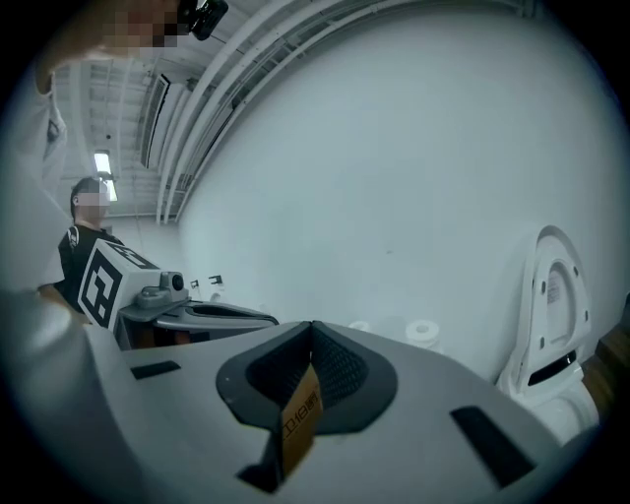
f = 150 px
Input: How far away from the viewer does point (328,160) sit? Reply in plain English.
Output: Somewhere near 28.1 in.
Input: Tell which is farther away: point (208,229) or point (244,170). Reply in plain English.
Output: Point (208,229) lies farther out.
Input: For point (285,303) and point (306,144), whose distance to the camera is larger? Reply in plain English.
Output: Point (285,303) is further.
Input: How far is point (297,191) from point (285,303)? Reply in plain English.
Output: Somewhere around 28.5 in.
Input: Range to point (334,233)? Reply in plain English.
Output: Somewhere near 28.9 in.
Input: Point (297,191) is how far from the camera? Reply in plain English.
Output: Somewhere near 32.8 in.
Input: what's the real distance point (328,160) to point (306,144)
Reply in plain English.
Output: The distance is about 8.0 in.
